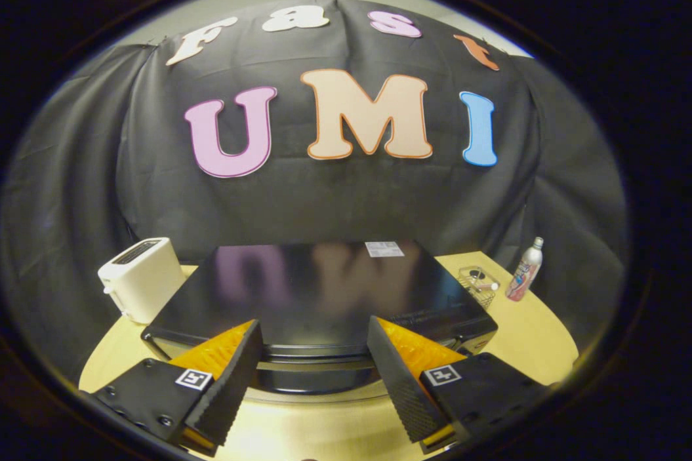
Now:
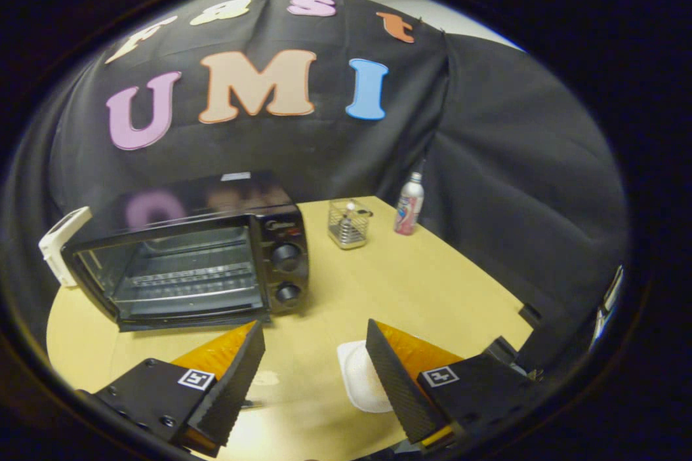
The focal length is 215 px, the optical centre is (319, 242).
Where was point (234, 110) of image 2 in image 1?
[348, 146]
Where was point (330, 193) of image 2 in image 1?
[441, 249]
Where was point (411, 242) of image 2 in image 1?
[519, 309]
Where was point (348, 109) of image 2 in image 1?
[465, 153]
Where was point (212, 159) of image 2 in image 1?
[320, 203]
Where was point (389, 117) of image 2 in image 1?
[500, 162]
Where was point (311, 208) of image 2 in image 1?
hidden
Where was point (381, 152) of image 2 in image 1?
[492, 203]
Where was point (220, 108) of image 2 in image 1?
[331, 141]
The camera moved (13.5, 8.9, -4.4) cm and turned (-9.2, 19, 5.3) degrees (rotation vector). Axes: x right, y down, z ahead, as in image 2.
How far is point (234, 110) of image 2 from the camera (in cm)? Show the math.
In image 1: (348, 146)
Lens distortion: too large to triangulate
Estimated depth ≈ 47.6 cm
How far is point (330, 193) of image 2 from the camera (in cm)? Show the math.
In image 1: (441, 249)
Lens distortion: too large to triangulate
Estimated depth ≈ 76.0 cm
